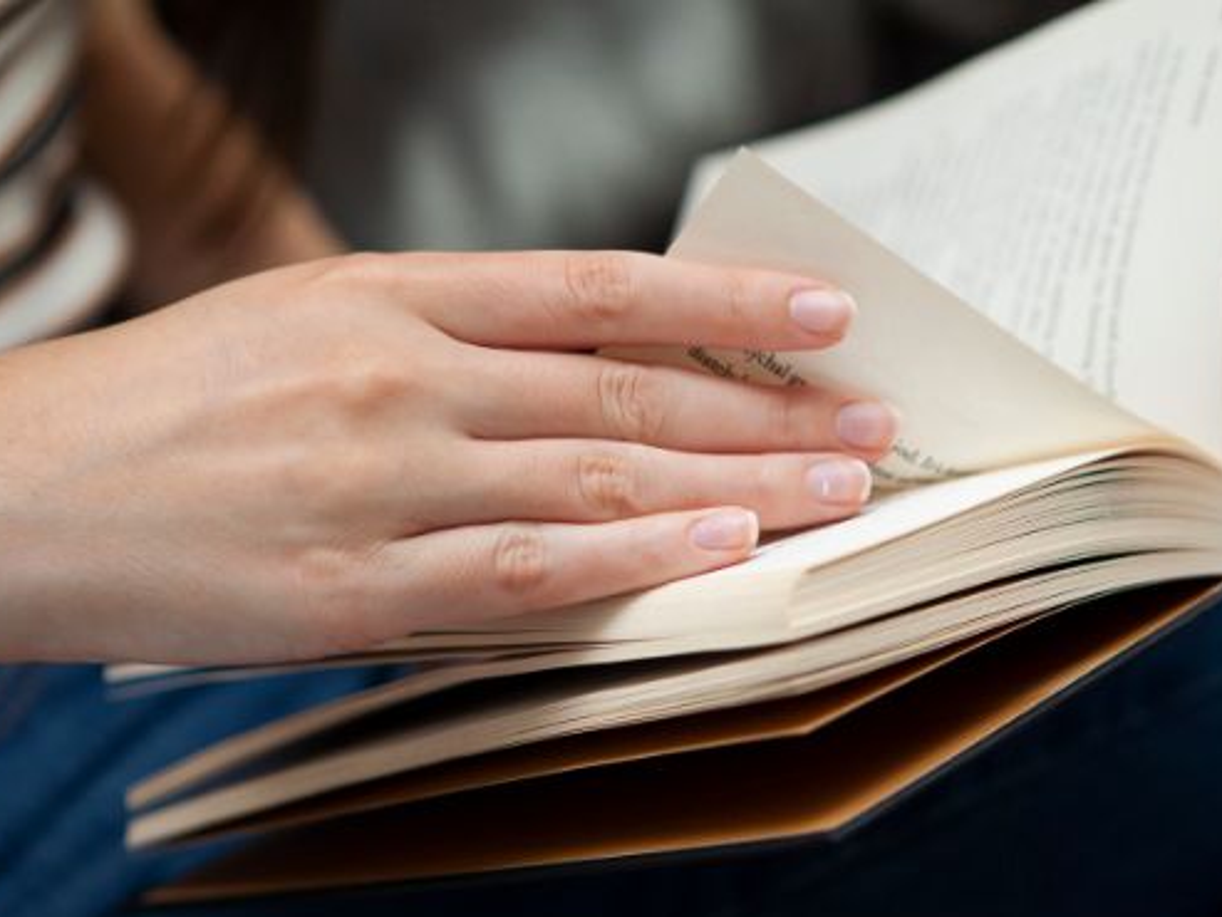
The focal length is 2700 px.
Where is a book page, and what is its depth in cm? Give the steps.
Location: (896, 343)
Opposite edges: (692, 214), (1178, 447)
Apparent size = √((1178 - 692)² + (447 - 214)²) = 539 px
Real size ≈ 9.3 cm
Depth = focal length · real size / apparent size = 2700 · 9.3 / 539 = 46.6 cm
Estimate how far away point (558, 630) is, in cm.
46.8
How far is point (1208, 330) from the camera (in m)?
0.494
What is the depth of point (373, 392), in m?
0.462
